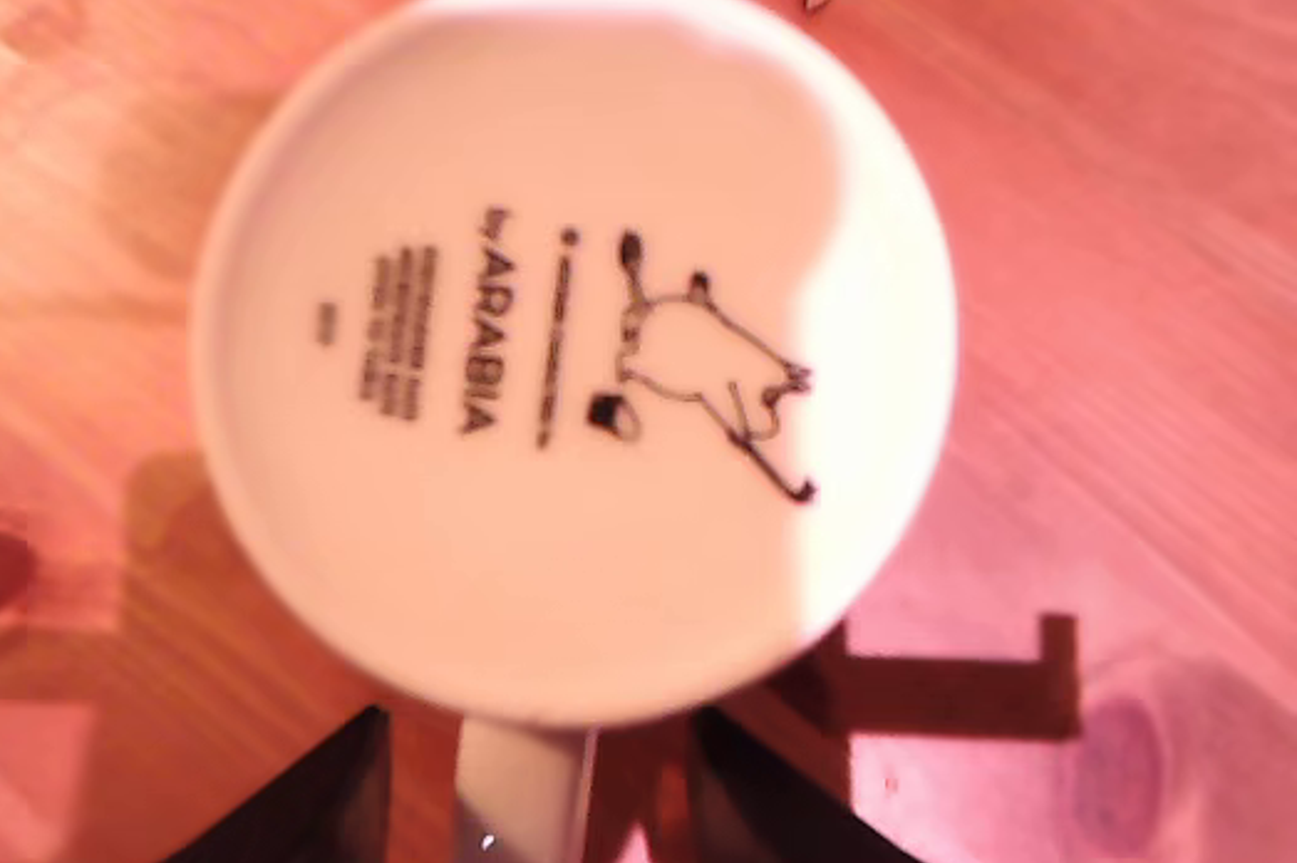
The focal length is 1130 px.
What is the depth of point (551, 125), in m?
0.10
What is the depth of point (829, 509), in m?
0.10
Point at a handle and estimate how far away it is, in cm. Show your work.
Location: (517, 849)
Opposite edges: (454, 829), (585, 842)
Size in the image = sqrt((585 - 454)^2 + (842 - 829)^2) = 132 px
Physical size: about 1.5 cm
Distance from the camera = focal length * physical size / size in the image = 1130 * 1.5 / 132 = 12.8 cm
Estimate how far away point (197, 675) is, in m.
0.19
